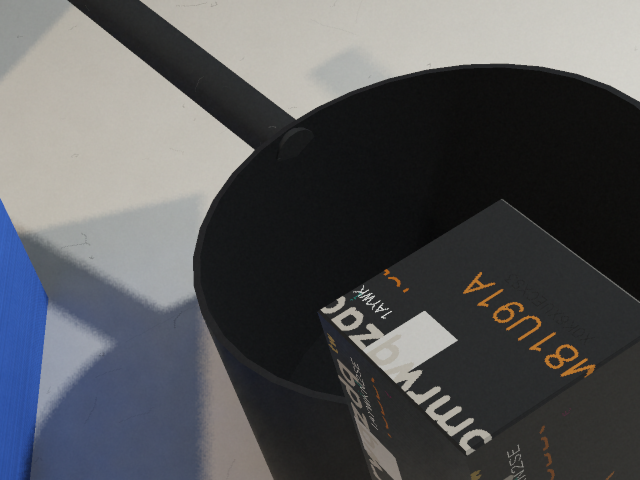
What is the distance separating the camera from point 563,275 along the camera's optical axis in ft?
1.385

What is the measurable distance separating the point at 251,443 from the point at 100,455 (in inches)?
2.87

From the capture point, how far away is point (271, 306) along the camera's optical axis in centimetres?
69.2

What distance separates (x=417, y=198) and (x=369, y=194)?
25mm

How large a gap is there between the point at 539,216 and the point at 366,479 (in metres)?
0.197

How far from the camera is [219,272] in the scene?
0.642m

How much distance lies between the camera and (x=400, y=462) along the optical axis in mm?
442

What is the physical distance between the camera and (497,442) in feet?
1.271

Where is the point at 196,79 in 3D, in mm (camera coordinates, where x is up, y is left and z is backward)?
(73, 56, -702)

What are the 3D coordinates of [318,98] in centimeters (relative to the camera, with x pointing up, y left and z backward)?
(8.1, 0.1, -88.3)

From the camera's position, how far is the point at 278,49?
93.0 centimetres

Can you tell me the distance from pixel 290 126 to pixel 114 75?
30.7 centimetres

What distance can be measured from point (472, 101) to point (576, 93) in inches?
2.00

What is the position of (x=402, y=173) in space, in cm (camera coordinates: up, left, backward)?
(3.1, -3.8, -71.0)

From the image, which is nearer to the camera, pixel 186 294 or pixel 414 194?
pixel 414 194

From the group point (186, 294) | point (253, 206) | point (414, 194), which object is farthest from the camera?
point (186, 294)

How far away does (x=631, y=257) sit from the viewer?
69.4 cm

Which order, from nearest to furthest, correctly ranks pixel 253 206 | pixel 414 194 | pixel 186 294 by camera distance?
1. pixel 253 206
2. pixel 414 194
3. pixel 186 294

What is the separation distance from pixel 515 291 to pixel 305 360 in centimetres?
30.8

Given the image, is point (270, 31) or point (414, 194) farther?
point (270, 31)

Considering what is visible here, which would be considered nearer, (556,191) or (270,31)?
(556,191)

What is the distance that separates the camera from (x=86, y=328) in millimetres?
780

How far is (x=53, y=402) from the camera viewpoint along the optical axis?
745 mm
